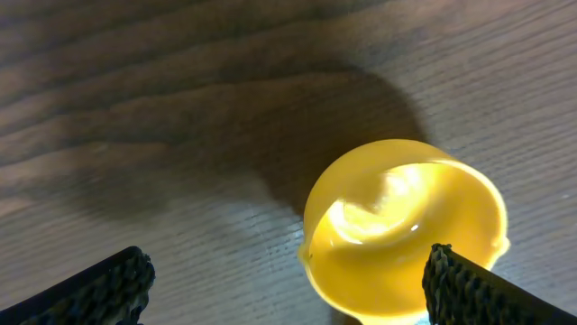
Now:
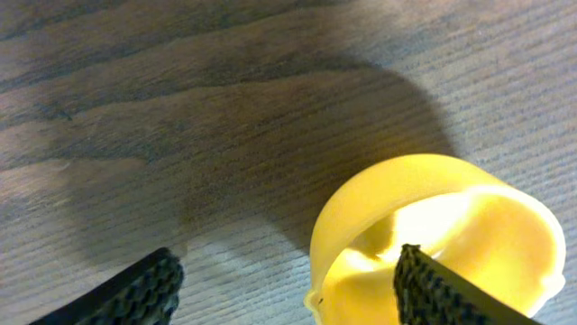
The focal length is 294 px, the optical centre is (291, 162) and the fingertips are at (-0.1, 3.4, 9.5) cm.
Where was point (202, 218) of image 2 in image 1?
[214, 195]
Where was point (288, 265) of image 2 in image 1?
[286, 237]
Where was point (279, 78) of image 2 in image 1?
[280, 78]
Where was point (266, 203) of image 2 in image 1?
[267, 183]
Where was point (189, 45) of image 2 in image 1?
[207, 51]
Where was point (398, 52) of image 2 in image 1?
[378, 57]
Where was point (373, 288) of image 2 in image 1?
[358, 255]
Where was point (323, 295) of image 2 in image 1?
[312, 251]
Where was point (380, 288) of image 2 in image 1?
[363, 255]
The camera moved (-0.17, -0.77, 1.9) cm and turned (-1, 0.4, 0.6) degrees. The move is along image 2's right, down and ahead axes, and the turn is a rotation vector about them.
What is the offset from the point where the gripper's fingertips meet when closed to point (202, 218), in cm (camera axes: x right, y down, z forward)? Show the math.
Same point in image 1: (214, 195)
Lens distortion: small
Without the rotation = (214, 195) rotated by (1, -0.4, -0.6) degrees = (212, 191)
Shift in y = 191 - 218 = -27 px
Pixels from centre = 191 - 162 = 29 px
Depth = (focal length * move down - pixels from centre * move ahead) / shift = (294 * (-0.77) - 29 * 1.9) / (-27) = (-226.38 - 55.1) / (-27) = -281.48 / (-27) = 10.4 cm
Right of the camera = (x - centre x) * depth / focal length = (202 - 291) * 10.4 / 294 = -3.1 cm
Down from the camera = (y - centre y) * depth / focal length = (218 - 162) * 10.4 / 294 = 2.0 cm
From the fingertips = (right, down, depth) - fingertips = (-3.1, 2.0, 10.4) - (-0.1, 3.4, 9.5) = (-3.0, -1.4, 0.9) cm
Would closing now pinch that exact spot? maybe
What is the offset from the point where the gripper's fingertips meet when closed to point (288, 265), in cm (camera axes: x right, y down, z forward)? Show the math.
Same point in image 1: (286, 237)
Lens distortion: small
Without the rotation = (286, 237) rotated by (1, -0.4, -0.6) degrees = (285, 232)
Shift in y = 232 - 265 = -33 px
Pixels from centre = 232 - 162 = 70 px
Depth = (focal length * move down - pixels from centre * move ahead) / shift = (294 * (-0.77) - 70 * 1.9) / (-33) = (-226.38 - 133) / (-33) = -359.38 / (-33) = 10.9 cm
Right of the camera = (x - centre x) * depth / focal length = (288 - 291) * 10.9 / 294 = -0.1 cm
Down from the camera = (y - centre y) * depth / focal length = (265 - 162) * 10.9 / 294 = 3.8 cm
From the fingertips = (right, down, depth) - fingertips = (-0.1, 3.8, 10.9) - (-0.1, 3.4, 9.5) = (0.0, 0.4, 1.4) cm
Would closing now pinch that exact spot? maybe
